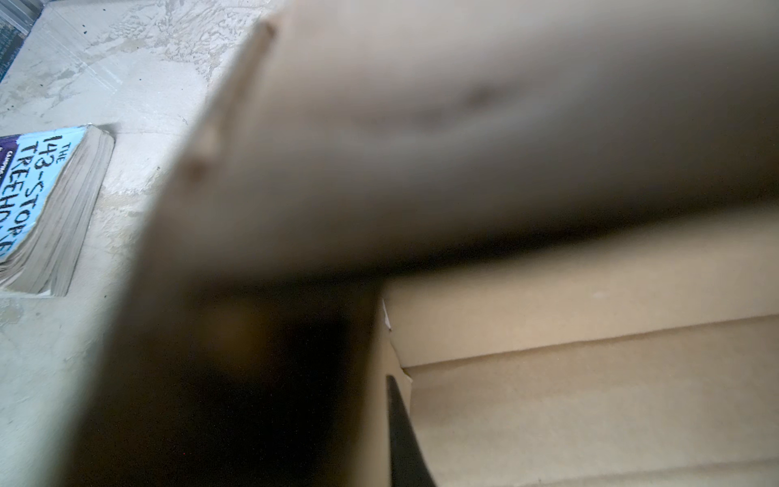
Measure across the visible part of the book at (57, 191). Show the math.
Actual size ≈ 13.1 cm
Opposite edges: (57, 129), (57, 295)
Size in pixels = 295 − 129 = 166 px
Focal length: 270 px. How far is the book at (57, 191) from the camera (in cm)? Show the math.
Distance from the camera = focal length × actual size ÷ size in pixels = 270 × 13.1 ÷ 166 = 21.3 cm
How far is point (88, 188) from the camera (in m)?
0.218
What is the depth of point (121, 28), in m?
0.295
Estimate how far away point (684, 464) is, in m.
0.126
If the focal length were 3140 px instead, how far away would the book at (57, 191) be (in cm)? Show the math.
Distance from the camera = focal length × actual size ÷ size in pixels = 3140 × 13.1 ÷ 166 = 247.8 cm
